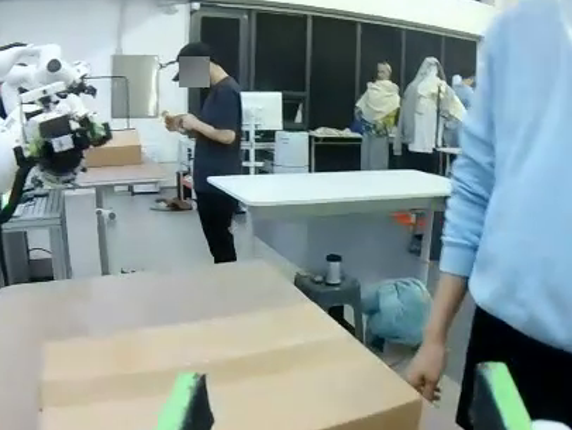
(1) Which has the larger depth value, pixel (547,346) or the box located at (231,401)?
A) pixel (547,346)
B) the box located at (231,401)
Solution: A
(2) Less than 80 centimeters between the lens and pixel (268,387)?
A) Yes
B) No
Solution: A
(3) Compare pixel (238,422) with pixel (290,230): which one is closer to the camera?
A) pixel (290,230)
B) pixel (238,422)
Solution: B
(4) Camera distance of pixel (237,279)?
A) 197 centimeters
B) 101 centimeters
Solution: B
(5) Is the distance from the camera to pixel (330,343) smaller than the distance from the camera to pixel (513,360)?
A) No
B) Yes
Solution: B
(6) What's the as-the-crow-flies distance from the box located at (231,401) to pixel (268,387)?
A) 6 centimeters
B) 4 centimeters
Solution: B
